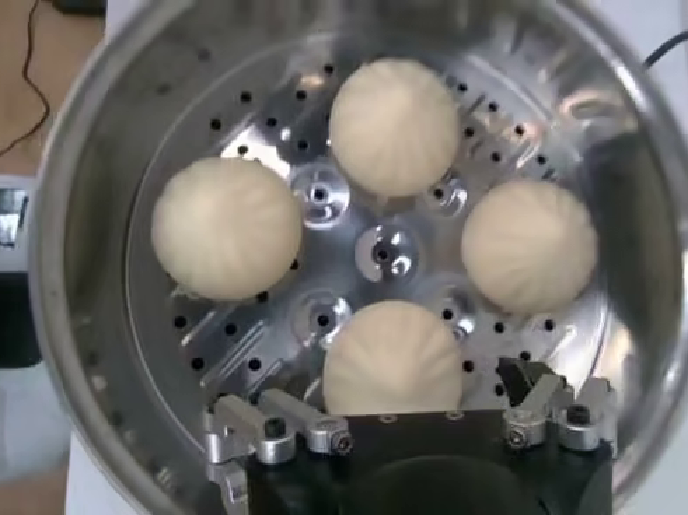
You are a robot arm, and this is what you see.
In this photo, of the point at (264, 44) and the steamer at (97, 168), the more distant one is the point at (264, 44).
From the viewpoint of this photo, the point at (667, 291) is 214 millimetres away.
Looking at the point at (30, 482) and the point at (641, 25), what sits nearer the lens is the point at (641, 25).
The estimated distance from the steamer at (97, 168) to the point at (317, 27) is 146 millimetres.
